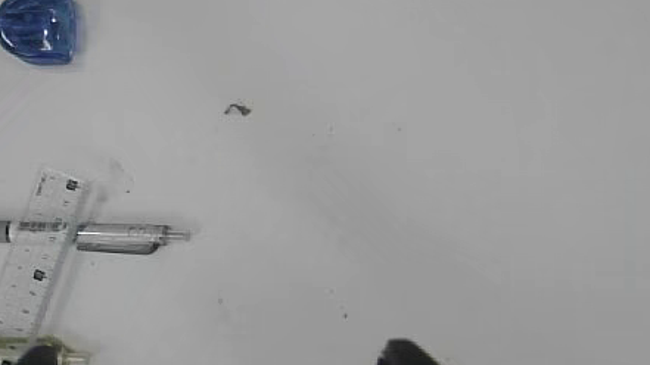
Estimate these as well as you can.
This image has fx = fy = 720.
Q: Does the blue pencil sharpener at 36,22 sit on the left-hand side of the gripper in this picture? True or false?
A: True.
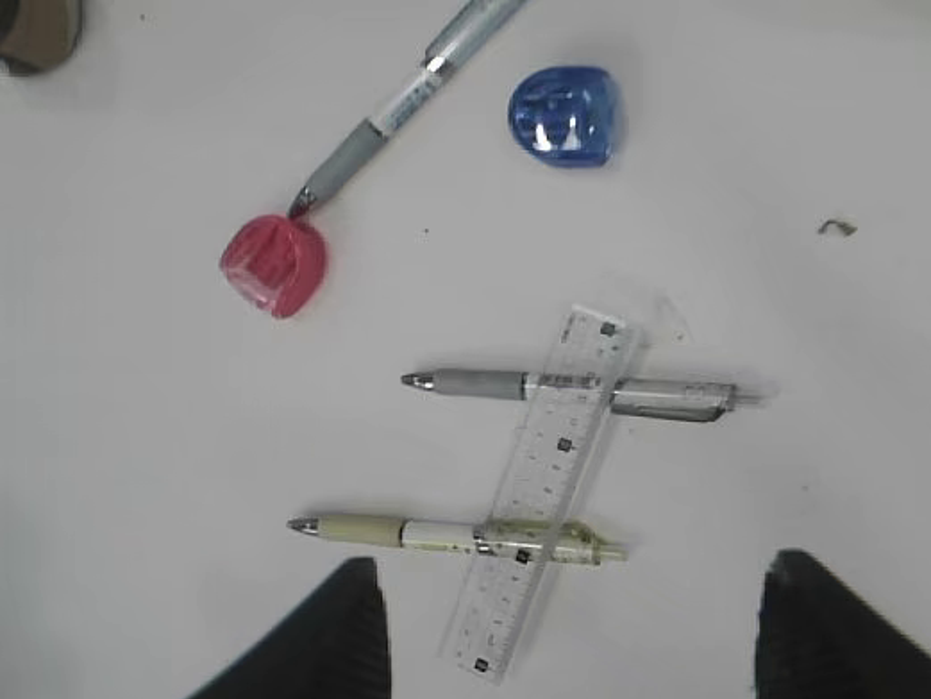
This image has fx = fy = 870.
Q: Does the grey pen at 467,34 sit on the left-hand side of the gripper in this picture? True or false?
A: True.
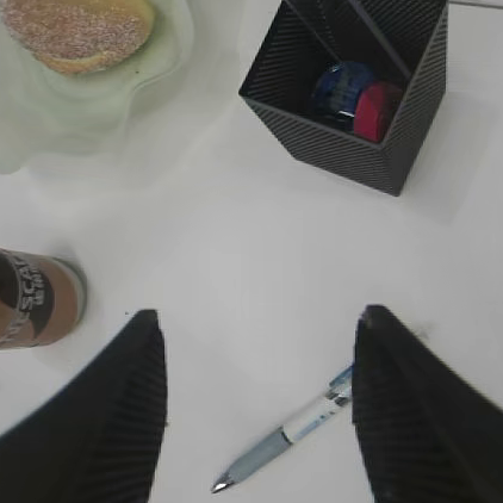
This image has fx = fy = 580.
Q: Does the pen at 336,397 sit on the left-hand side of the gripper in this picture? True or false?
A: False.
